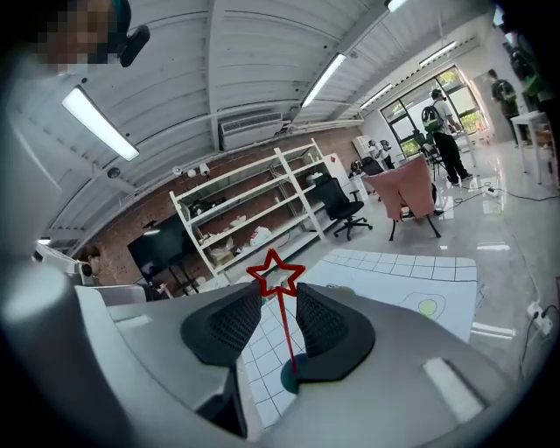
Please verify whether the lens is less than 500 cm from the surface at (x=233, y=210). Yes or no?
Yes.

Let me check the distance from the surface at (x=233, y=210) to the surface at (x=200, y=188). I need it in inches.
It's about 32.8 in.

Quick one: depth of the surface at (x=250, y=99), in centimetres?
Approximately 179.6 cm.

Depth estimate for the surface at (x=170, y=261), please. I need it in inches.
70.2 in from the camera.

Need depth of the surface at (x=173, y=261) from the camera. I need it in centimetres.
That's 180.5 cm.

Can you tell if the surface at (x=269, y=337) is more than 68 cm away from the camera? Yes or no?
No.

